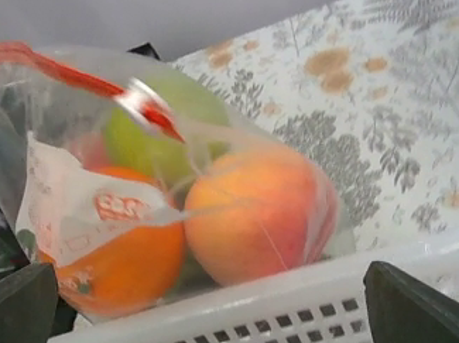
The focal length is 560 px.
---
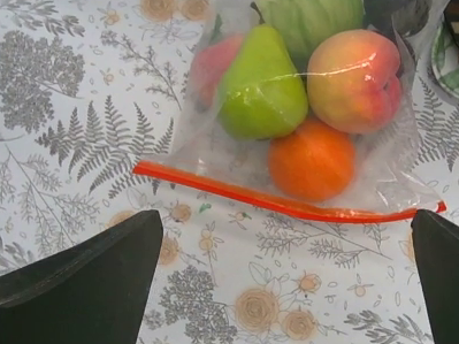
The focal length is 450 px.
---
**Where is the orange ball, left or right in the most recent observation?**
right

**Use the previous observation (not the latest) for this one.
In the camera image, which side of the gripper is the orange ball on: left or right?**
left

